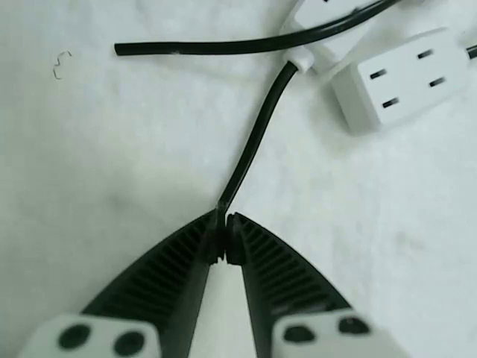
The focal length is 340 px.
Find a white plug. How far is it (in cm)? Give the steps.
Pixel: (381, 89)
Endpoints: (391, 49), (417, 112)
Size in the image = √((417 - 391)² + (112 - 49)²) = 68 px
Real size ≈ 2.6 cm
Distance = focal length × real size / size in the image = 340 × 2.6 / 68 = 13.0 cm
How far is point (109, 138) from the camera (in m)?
0.137
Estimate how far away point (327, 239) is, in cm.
14.2
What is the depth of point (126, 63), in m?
0.139
